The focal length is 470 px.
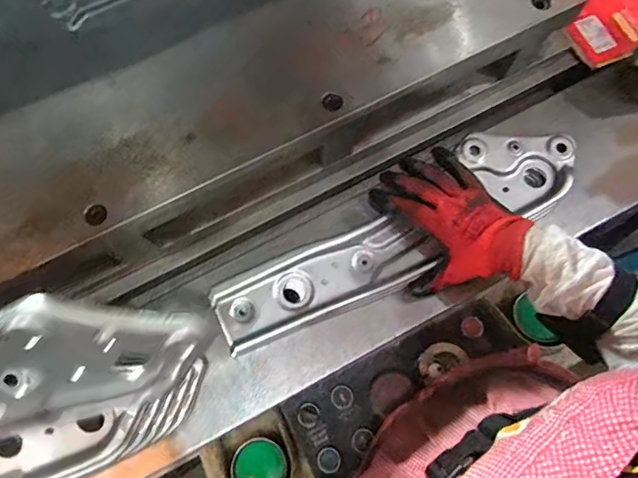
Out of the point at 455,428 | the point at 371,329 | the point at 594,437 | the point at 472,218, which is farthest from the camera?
the point at 371,329

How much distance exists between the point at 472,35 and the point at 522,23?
0.056 metres

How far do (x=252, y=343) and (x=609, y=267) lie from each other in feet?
1.169

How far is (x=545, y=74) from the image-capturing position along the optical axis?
0.615 metres

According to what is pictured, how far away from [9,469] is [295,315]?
29.5cm

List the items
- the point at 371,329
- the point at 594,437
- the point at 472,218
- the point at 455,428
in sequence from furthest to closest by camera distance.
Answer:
the point at 371,329
the point at 472,218
the point at 455,428
the point at 594,437

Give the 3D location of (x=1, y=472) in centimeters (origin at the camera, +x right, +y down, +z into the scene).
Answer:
(-28.5, 21.0, 42.6)

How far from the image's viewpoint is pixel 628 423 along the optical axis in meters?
0.258

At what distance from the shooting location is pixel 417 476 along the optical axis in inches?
16.37

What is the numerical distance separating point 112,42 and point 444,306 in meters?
0.435

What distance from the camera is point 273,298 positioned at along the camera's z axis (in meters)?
0.514

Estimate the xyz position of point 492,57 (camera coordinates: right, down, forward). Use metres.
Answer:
(0.193, -0.201, 0.526)

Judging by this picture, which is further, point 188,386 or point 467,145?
point 467,145

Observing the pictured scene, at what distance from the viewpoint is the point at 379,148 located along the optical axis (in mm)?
574

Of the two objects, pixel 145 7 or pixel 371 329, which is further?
pixel 371 329

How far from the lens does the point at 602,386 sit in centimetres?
28.8

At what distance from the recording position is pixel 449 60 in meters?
0.485

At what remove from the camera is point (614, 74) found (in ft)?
1.987

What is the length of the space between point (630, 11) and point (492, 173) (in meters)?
0.335

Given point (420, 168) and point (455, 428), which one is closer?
point (455, 428)

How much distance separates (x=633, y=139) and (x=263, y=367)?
0.535 m

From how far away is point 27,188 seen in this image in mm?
460

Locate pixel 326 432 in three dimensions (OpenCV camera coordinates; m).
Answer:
(0.010, 0.254, 0.622)
